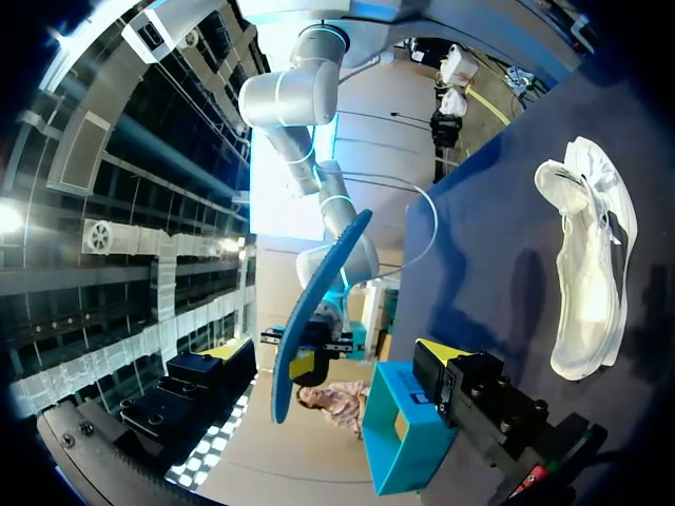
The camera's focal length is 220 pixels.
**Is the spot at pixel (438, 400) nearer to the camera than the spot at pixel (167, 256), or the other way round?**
spot at pixel (438, 400)

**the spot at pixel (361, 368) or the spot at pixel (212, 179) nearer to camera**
spot at pixel (361, 368)

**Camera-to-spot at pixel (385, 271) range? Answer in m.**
2.28

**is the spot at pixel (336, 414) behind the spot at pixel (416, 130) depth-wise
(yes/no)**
no

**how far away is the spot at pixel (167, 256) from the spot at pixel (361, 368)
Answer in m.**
3.97

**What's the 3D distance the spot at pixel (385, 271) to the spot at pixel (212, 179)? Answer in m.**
4.31

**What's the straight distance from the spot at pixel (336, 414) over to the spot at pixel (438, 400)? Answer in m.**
2.04

